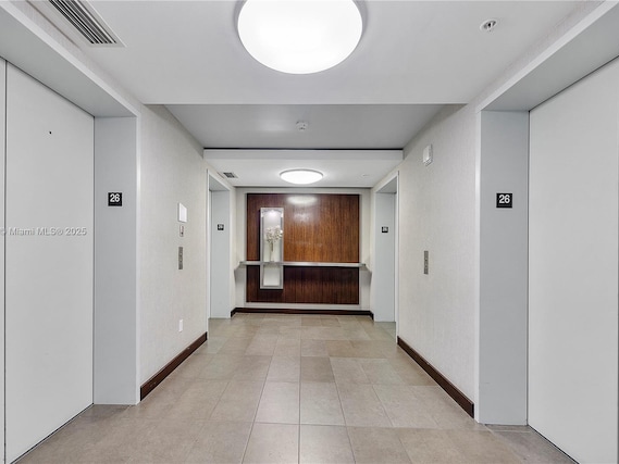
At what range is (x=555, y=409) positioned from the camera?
85.8 inches

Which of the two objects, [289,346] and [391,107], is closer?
[391,107]

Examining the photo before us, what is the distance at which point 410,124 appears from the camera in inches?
143

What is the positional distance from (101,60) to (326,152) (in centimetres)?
289

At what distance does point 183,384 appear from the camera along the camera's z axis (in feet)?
9.78

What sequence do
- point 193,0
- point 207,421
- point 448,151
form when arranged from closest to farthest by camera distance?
point 193,0
point 207,421
point 448,151

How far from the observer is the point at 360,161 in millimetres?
4546

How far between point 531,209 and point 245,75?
224 centimetres

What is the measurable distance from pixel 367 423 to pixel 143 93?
9.92ft

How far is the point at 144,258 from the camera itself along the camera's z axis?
266 centimetres

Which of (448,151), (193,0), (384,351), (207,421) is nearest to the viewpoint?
(193,0)

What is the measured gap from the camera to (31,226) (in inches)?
76.7

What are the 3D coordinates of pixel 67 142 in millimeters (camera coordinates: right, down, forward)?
(-1751, -646, 2272)

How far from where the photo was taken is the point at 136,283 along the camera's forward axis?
8.29 feet

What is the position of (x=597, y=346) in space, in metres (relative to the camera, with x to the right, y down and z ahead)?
(1.61, 0.64, 1.89)

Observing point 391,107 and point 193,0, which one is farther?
point 391,107

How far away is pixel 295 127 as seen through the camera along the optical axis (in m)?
3.62

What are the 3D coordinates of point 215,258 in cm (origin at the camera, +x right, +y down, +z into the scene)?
(-172, 48, 586)

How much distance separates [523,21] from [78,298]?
3.31 metres

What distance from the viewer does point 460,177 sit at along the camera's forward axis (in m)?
2.78

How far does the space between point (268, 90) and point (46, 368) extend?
95.7 inches

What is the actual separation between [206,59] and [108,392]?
2.62 meters

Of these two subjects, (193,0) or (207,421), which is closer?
(193,0)
